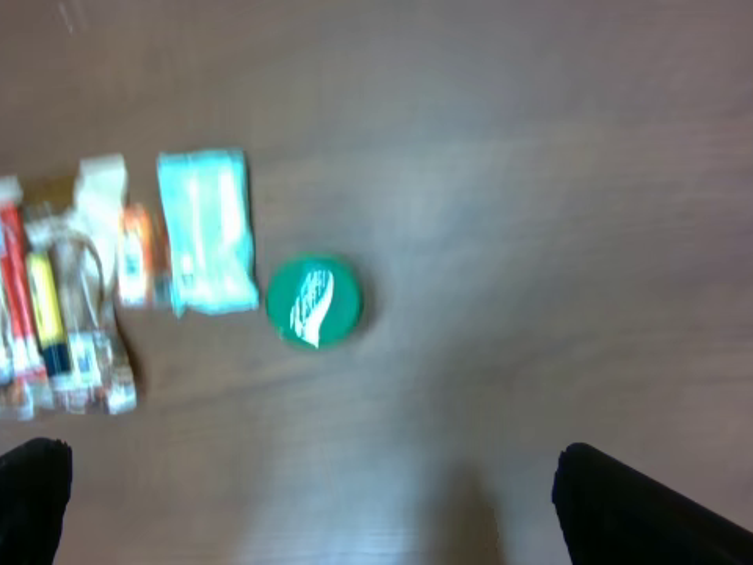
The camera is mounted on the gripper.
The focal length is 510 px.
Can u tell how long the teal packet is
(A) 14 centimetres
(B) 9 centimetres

A

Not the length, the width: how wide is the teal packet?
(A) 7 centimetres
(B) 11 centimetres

A

